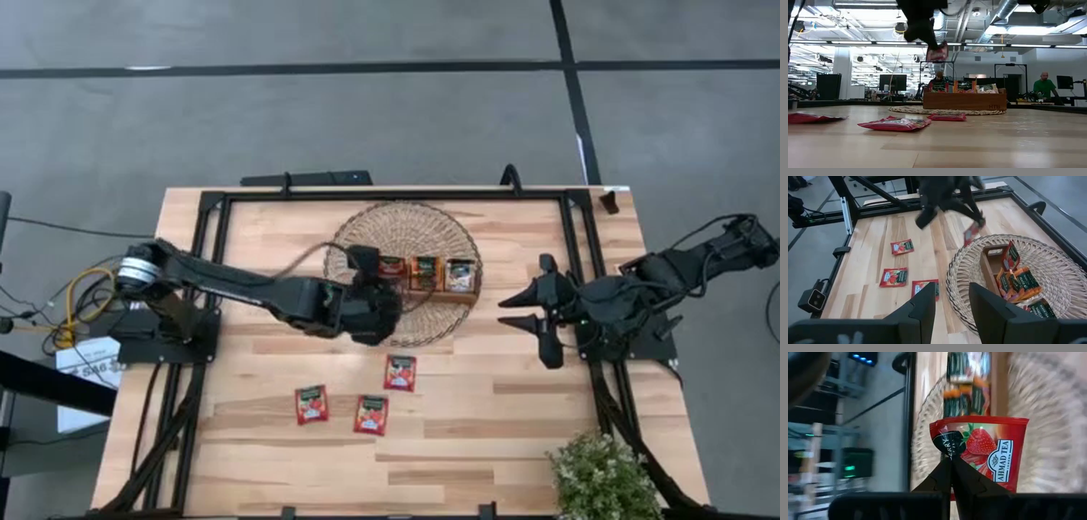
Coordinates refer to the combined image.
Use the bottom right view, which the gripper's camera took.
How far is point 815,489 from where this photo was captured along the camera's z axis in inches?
86.39

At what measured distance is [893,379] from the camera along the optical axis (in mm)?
2348

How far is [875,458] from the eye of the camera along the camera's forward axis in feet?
8.124

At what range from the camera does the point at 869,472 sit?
96.33 inches

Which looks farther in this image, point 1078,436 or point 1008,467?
point 1078,436

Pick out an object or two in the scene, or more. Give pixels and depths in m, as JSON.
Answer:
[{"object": "red tea sachet", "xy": [979, 452], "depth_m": 0.108}]

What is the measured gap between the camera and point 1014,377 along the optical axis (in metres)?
0.253

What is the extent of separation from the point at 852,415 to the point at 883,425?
164.8 centimetres

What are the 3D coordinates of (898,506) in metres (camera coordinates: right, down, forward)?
(-0.009, 0.016, 0.035)

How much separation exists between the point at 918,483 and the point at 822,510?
119.12 inches

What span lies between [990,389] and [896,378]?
2.338m

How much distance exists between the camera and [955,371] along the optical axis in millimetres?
252

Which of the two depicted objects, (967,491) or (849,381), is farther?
(849,381)

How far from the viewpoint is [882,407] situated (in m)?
2.533

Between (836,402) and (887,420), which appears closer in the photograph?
(887,420)

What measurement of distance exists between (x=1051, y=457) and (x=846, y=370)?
347.6 cm

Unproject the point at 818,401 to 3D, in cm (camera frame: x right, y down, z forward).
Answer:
(-258.6, -78.2, 322.2)

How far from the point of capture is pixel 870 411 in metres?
2.870
